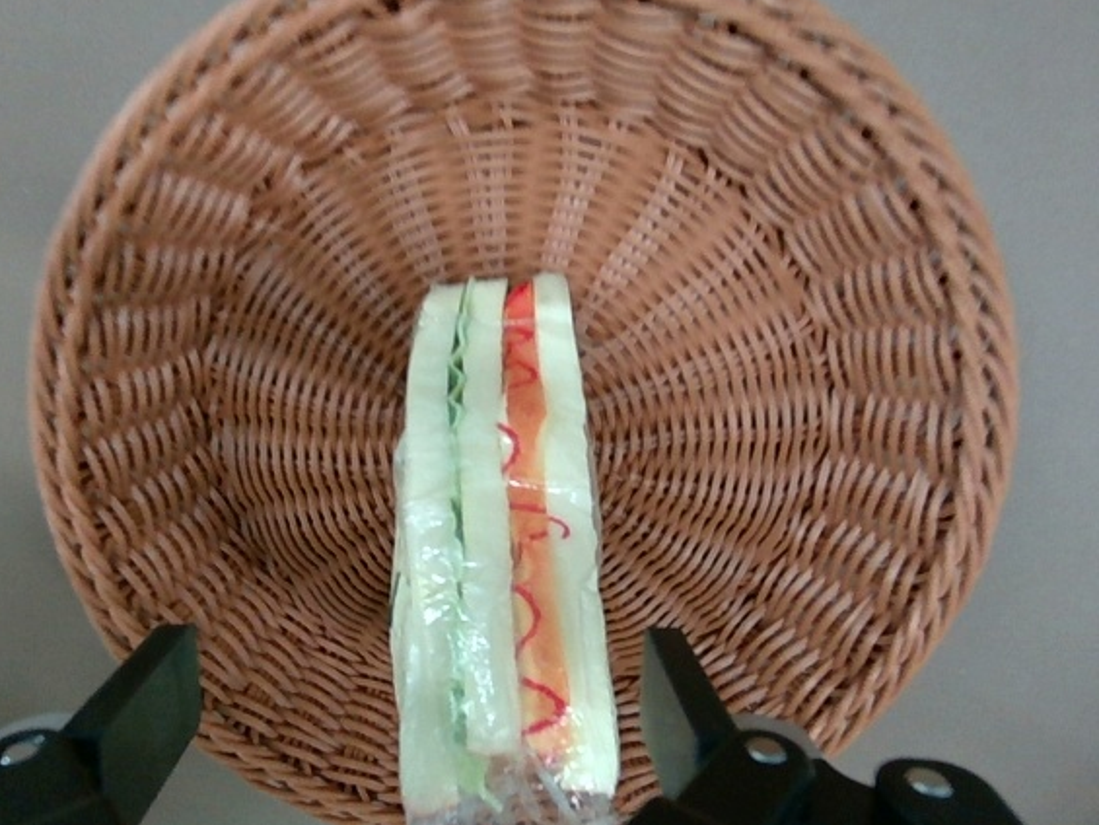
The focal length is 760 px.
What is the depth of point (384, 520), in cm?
27.1
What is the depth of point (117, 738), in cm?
11.6
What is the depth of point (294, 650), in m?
0.284
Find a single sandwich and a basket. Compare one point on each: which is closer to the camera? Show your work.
Single sandwich: at (495, 561), depth ≈ 18.4 cm
Basket: at (242, 308), depth ≈ 26.5 cm
Compare the depths: 18.4 < 26.5
Answer: single sandwich
